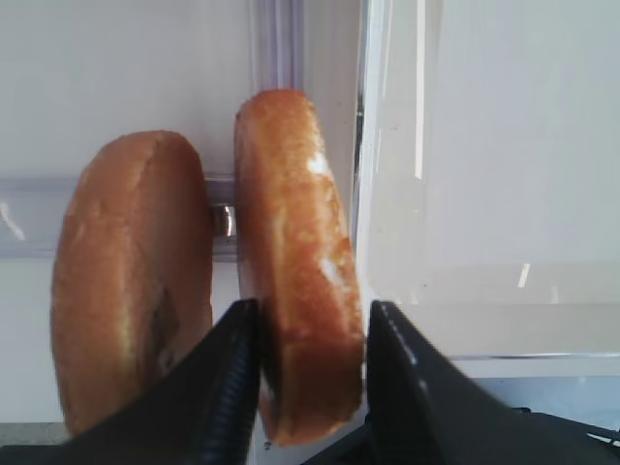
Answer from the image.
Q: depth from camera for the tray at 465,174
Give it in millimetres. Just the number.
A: 187
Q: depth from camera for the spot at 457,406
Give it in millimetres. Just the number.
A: 72
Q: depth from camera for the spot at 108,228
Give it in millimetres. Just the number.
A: 99
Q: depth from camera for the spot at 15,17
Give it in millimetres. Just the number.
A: 160
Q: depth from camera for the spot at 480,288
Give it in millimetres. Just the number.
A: 210
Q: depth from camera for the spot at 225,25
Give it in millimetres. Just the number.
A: 162
